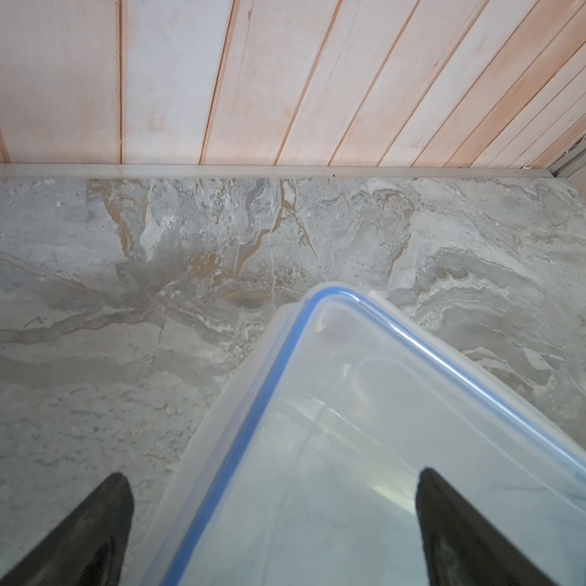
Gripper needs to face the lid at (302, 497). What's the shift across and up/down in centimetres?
right 1.4 cm / down 8.2 cm
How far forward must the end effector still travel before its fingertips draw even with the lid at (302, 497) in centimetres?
~5.2 cm
